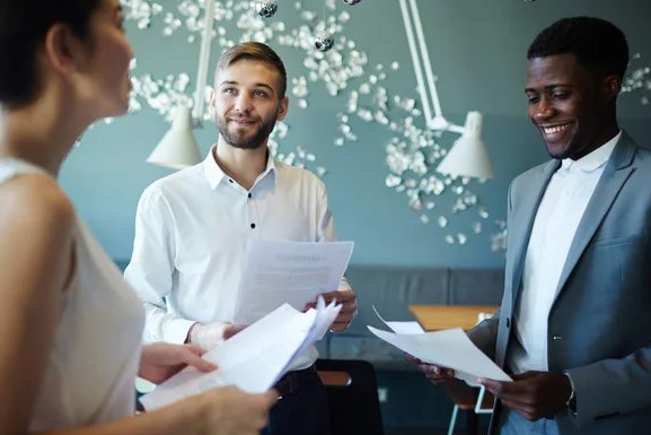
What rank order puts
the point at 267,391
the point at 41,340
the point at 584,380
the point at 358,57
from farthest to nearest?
1. the point at 358,57
2. the point at 584,380
3. the point at 267,391
4. the point at 41,340

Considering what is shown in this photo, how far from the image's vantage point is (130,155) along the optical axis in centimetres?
389

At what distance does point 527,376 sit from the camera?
1.32 m

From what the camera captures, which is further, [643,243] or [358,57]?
[358,57]

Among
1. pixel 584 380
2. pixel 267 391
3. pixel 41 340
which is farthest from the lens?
pixel 584 380

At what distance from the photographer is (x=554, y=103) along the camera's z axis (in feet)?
5.08

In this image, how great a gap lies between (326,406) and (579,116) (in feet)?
3.72

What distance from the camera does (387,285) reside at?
3945 mm

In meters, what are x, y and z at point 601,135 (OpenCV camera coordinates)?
(0.75, -0.22, 1.53)

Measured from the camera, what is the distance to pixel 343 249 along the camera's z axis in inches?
56.3

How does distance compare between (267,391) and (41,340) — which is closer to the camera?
(41,340)

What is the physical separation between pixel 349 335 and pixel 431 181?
3.99 feet

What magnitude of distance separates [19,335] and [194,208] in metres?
1.23

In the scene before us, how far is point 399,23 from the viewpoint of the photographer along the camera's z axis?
3883mm

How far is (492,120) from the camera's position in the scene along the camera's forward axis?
3984 mm

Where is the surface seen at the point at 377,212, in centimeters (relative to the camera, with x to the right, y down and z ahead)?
(37, -3, 401)

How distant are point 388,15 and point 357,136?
2.80 feet

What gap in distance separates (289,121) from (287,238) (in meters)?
2.16

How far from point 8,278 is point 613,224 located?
130cm

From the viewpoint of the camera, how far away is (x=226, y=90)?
74.9 inches

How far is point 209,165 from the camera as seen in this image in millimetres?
1839

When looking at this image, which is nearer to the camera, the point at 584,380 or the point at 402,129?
the point at 584,380

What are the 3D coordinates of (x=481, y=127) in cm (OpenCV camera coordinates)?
(96, -56, 349)
